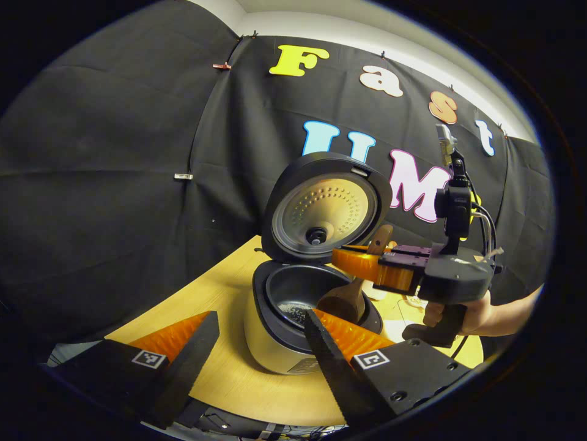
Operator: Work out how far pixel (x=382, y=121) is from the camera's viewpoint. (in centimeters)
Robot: 75.2
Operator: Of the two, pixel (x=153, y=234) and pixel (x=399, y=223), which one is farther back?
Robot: pixel (x=399, y=223)
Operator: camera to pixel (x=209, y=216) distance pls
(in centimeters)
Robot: 90.4
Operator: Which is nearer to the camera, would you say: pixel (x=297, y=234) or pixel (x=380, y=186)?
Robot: pixel (x=380, y=186)
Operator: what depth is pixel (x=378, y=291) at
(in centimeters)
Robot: 58.9
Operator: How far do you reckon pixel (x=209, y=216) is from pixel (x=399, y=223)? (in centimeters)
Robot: 92.4
